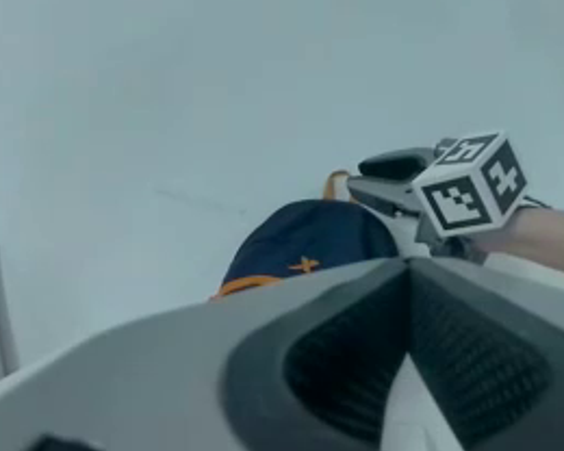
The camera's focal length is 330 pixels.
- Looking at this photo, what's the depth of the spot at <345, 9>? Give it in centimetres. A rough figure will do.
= 42
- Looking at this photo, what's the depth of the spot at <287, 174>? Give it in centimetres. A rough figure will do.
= 50
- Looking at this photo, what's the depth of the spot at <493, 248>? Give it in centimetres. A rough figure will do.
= 32
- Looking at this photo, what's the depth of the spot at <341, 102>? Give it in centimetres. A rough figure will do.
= 45
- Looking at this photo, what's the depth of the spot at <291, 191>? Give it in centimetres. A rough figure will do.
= 50
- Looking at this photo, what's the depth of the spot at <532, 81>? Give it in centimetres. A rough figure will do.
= 36
